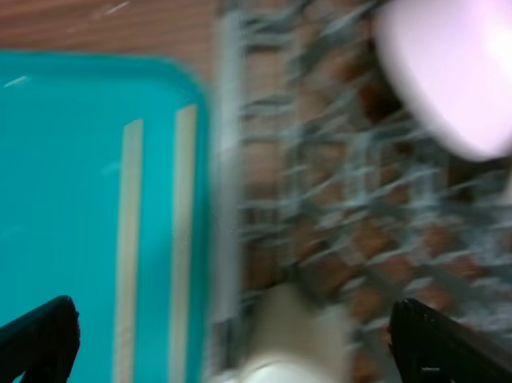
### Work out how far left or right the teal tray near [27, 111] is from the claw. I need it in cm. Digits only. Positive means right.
-16.5

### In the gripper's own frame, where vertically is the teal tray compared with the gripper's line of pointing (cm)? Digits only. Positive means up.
1.4

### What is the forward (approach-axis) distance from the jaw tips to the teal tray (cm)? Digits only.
20.0

